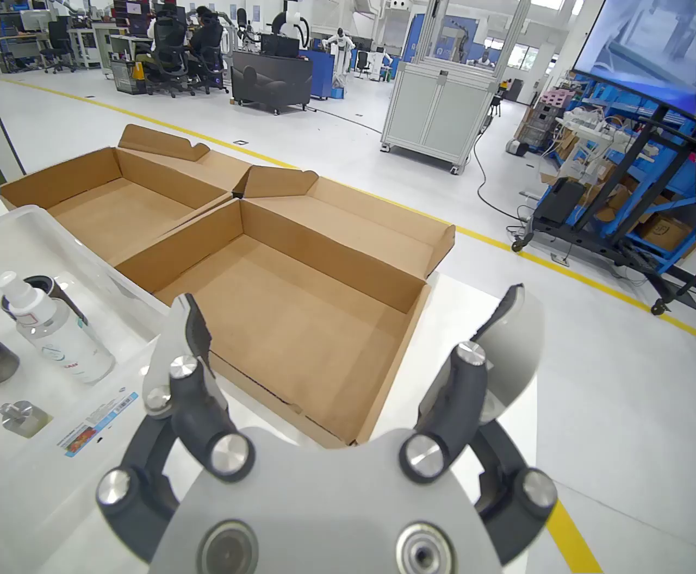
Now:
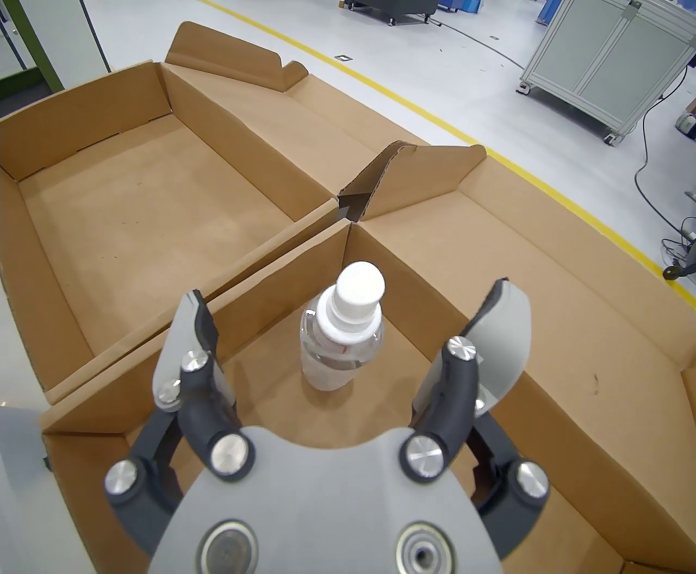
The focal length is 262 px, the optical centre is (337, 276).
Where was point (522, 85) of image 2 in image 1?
[383, 145]
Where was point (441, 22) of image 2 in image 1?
[316, 108]
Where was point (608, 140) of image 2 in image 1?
[453, 171]
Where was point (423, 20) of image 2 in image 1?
[301, 109]
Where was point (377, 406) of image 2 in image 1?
[269, 276]
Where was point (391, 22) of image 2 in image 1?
[276, 112]
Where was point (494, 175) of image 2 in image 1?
[324, 184]
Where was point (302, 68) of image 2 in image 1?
[205, 147]
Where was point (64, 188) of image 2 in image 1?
[58, 221]
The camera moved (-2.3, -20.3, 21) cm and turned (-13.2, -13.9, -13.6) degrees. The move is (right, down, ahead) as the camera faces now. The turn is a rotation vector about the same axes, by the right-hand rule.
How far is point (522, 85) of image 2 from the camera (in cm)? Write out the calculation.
In image 1: (383, 145)
Lens distortion: too large to triangulate
Depth ≈ 217.6 cm
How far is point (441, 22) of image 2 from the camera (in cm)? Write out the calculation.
In image 1: (316, 108)
Lens distortion: too large to triangulate
Depth ≈ 318.8 cm
